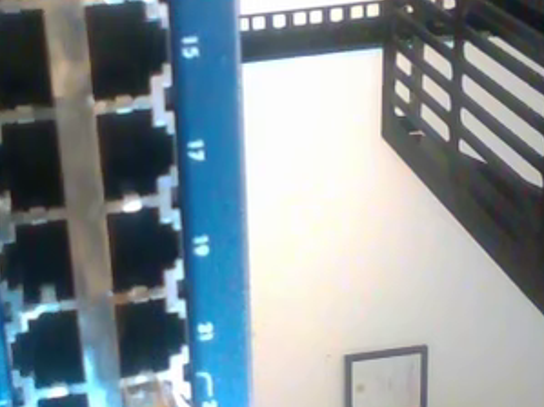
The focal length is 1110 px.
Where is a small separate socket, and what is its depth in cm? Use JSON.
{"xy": [46, 355], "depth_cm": 15.9}
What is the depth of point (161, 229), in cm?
15.3
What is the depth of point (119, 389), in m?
0.16
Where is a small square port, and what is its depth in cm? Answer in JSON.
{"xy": [128, 42], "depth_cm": 14.0}
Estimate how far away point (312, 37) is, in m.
0.84
